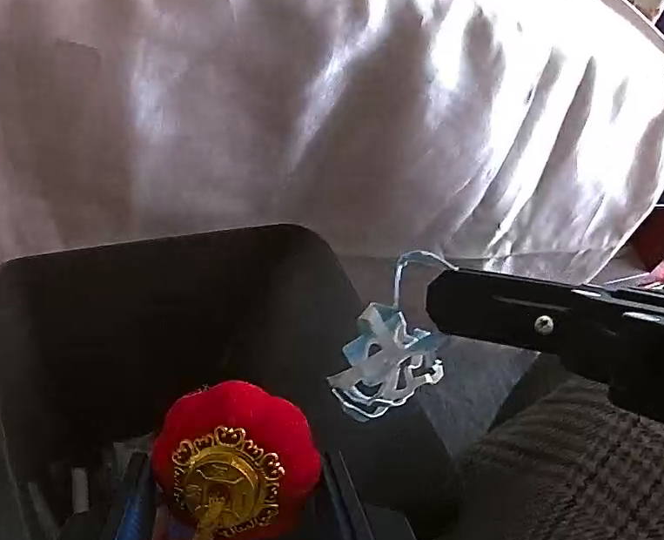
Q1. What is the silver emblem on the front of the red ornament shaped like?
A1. The emblem is gold, not silver, and it's round.

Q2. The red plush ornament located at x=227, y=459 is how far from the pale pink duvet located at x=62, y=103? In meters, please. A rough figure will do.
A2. 0.14 m.

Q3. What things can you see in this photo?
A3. There is a red cushiony ornament with gold trim, a dark bin, a tangled pale blue and white strip, black gripper parts, shiny draped fabric and a patterned cloth.

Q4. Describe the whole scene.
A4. A dark open container stands in front of shiny, pale draped fabric, with a patterned cloth at the lower right. A round ornament is at the bottom of the view between dark gripper fingers. A black arm-like part comes in from the right, with a tangled, light-coloured strip hanging near its tip.

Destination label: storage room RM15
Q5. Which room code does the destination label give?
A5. The label gives the room code RM15.

